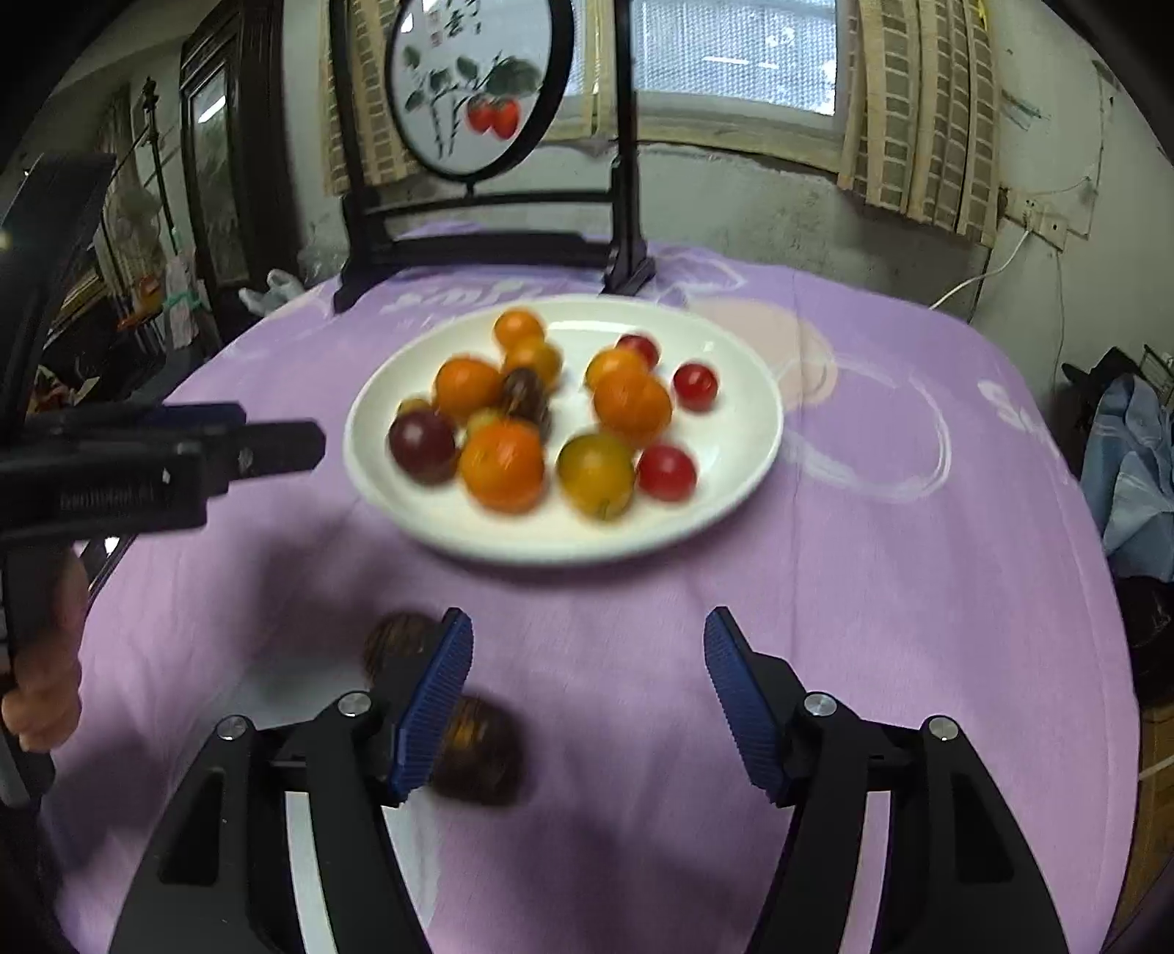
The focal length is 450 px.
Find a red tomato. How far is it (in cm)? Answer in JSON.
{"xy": [666, 472], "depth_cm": 20.8}
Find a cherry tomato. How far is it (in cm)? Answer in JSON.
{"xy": [695, 382], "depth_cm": 25.6}
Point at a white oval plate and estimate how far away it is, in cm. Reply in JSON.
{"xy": [731, 442], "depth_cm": 24.8}
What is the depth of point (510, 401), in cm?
23.3
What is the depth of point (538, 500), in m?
0.228
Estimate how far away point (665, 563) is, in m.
0.206
